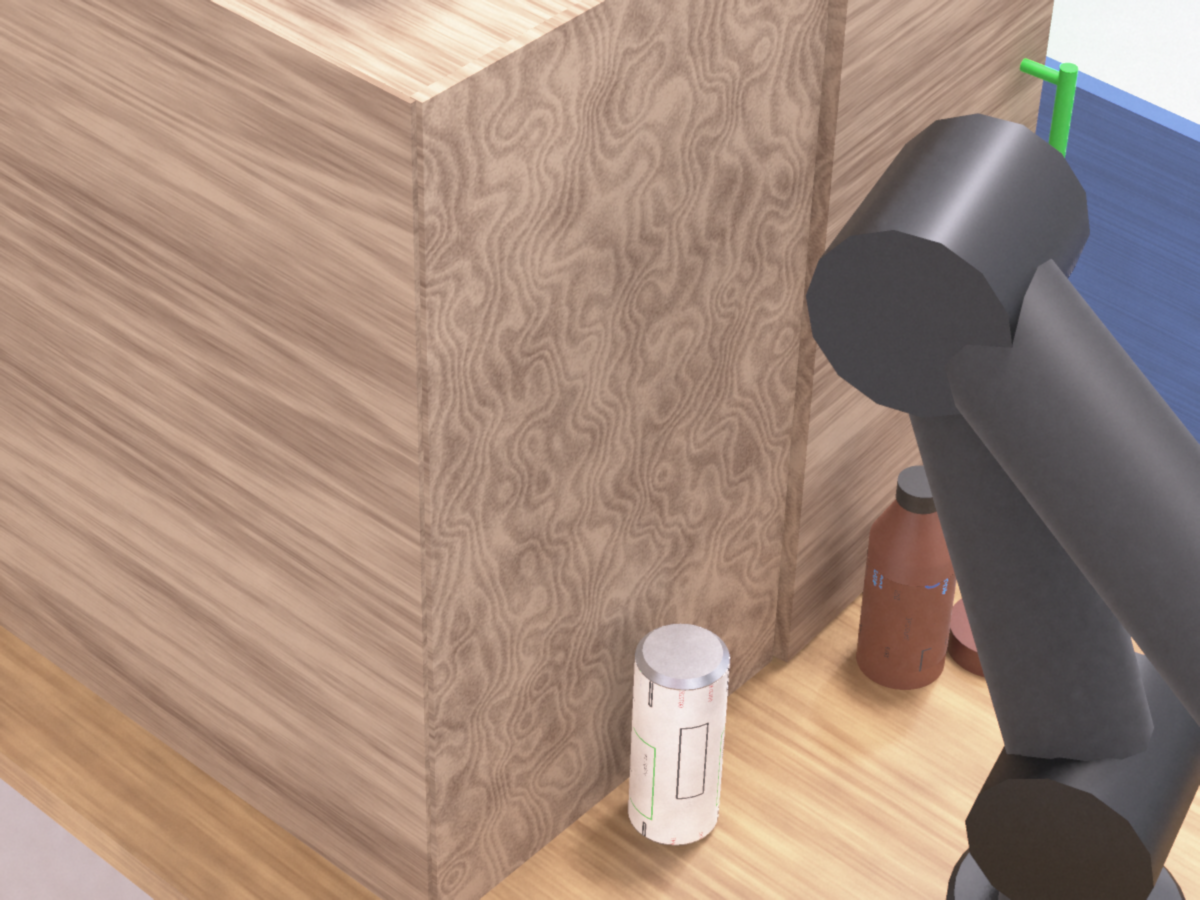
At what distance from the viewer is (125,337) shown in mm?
1490

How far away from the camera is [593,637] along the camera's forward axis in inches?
61.53

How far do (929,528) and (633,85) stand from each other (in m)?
0.43

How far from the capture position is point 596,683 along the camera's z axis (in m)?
1.59

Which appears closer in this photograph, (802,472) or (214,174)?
(214,174)

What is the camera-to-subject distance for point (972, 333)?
1.29 m

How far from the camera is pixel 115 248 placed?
1454mm

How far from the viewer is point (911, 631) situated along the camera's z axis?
170.5 cm

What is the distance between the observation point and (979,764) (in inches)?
66.48

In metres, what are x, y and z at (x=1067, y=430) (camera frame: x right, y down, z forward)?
(0.212, -0.009, 1.270)

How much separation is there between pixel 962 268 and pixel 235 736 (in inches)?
22.42

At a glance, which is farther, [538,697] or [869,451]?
[869,451]

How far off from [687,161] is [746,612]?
0.37m

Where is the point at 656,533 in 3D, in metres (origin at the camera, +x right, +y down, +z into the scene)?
(0.032, 0.047, 1.566)

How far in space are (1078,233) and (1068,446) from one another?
5.20 inches

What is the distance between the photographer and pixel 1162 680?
4.901 ft

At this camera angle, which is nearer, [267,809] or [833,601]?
[267,809]
